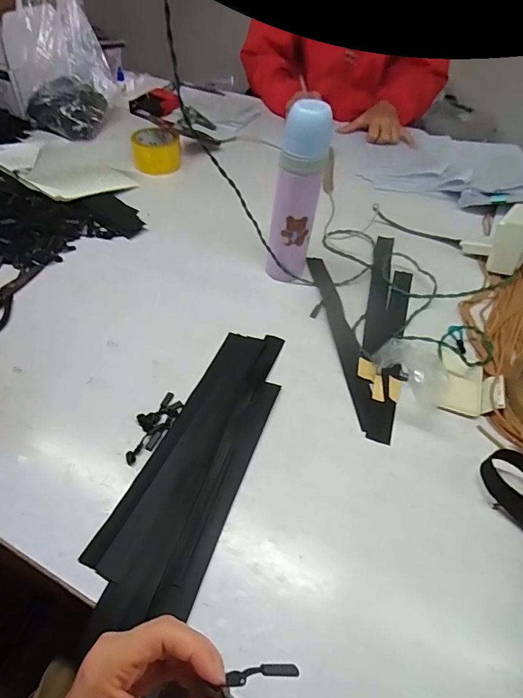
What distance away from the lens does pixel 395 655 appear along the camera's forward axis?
369 mm

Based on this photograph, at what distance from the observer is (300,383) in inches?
22.22

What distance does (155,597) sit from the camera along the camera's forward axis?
366 mm

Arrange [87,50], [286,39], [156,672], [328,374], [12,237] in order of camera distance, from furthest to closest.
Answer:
[286,39], [87,50], [12,237], [328,374], [156,672]

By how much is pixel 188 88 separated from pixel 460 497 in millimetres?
1337

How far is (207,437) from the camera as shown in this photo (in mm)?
488

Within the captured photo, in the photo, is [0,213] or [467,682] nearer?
[467,682]

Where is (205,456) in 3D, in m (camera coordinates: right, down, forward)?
(-0.065, 0.124, 0.470)

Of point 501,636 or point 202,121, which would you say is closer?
point 501,636

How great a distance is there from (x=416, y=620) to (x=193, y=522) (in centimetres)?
23.1

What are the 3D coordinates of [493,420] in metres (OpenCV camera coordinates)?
(0.286, 0.092, 0.547)

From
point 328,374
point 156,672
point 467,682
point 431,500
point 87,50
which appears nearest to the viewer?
point 156,672

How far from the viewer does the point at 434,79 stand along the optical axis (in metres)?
1.20

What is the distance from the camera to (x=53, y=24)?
1.00 meters

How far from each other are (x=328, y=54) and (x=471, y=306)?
879 millimetres

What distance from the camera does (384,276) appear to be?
72.5 cm

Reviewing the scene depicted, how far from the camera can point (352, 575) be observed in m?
0.41

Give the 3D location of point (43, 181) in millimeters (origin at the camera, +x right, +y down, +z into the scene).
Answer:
(-410, -311, 789)

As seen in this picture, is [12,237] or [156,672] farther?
[12,237]

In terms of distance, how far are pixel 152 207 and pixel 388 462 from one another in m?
0.63

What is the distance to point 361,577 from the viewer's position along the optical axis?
41.3 centimetres

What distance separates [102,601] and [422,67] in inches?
54.82

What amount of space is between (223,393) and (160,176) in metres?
0.60
